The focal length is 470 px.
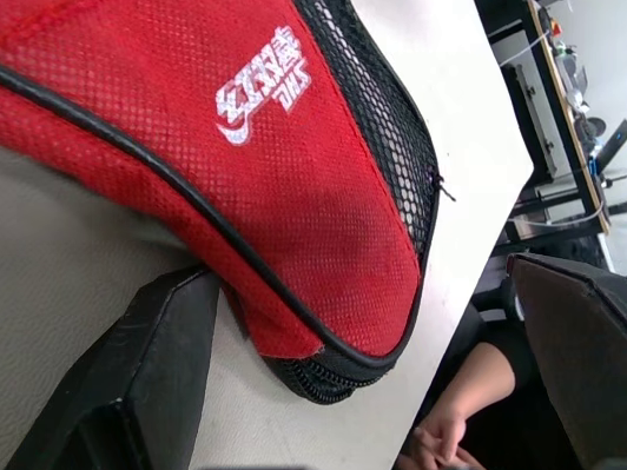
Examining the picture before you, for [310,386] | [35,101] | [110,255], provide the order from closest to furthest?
[35,101] → [110,255] → [310,386]

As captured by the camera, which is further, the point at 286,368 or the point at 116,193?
the point at 286,368

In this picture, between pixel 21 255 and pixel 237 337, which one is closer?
pixel 21 255

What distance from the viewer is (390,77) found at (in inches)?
7.11

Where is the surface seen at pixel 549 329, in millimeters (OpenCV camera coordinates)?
(45, 18, 88)

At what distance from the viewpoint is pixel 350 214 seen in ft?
0.394

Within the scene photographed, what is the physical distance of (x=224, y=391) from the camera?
0.330 feet

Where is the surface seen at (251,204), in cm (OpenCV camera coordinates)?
(-1.2, -0.6, 9.0)

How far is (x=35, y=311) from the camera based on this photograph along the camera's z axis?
0.079m

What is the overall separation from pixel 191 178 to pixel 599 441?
0.259 feet

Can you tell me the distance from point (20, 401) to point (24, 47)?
0.055m

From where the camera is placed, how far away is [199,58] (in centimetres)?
9.0

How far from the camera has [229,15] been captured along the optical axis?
0.100 metres

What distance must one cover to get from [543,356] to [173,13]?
98mm

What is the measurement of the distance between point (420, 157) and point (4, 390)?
151mm

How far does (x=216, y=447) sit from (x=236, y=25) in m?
0.091

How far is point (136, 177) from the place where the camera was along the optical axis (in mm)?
75

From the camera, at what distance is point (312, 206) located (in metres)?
0.108

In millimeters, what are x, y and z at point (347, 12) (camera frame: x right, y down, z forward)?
(12, -82, 168)

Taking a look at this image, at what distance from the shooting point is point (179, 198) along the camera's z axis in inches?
3.09

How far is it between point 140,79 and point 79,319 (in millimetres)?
44

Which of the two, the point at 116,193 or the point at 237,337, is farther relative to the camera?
the point at 237,337

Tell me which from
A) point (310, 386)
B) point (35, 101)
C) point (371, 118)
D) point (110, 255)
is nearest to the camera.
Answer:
point (35, 101)
